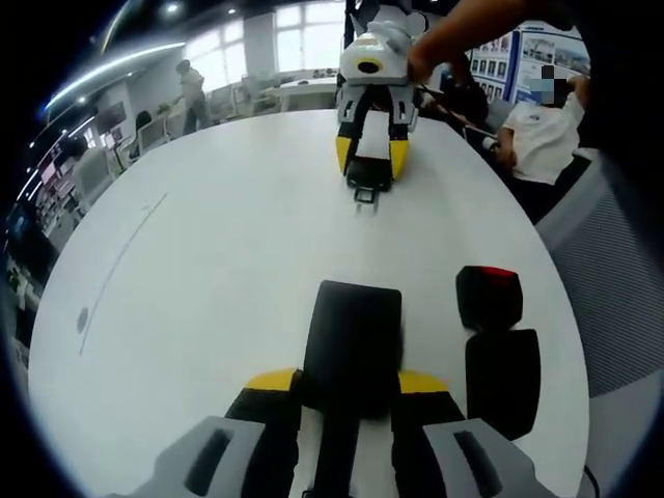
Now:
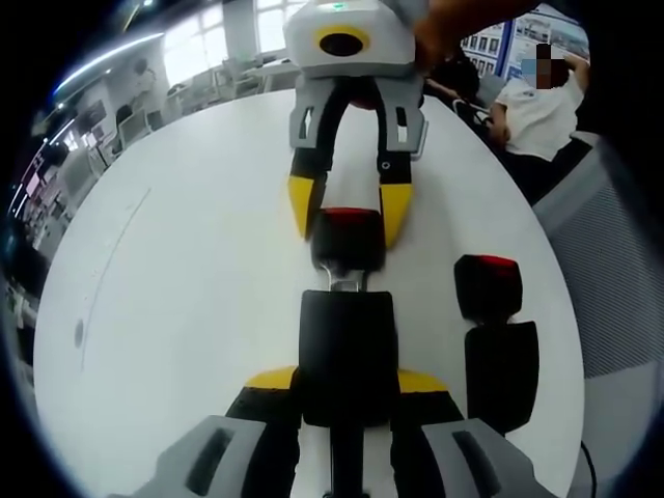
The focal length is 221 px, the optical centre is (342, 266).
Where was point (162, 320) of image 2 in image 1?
[168, 313]
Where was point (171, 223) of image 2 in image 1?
[186, 226]
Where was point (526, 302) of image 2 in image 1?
[526, 313]
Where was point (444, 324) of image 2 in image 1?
[445, 332]
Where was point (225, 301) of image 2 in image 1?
[233, 300]
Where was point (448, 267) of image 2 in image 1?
[451, 278]
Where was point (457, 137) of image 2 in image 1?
[463, 159]
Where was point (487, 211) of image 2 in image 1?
[490, 228]
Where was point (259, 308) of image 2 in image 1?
[265, 308]
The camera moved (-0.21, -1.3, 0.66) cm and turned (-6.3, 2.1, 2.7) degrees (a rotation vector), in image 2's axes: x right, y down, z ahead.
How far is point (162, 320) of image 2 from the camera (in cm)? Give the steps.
In image 1: (168, 313)
Lens distortion: too large to triangulate
Estimated depth ≈ 13.5 cm
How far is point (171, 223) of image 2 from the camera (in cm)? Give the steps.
In image 1: (186, 226)
Lens distortion: too large to triangulate
Estimated depth ≈ 19.3 cm
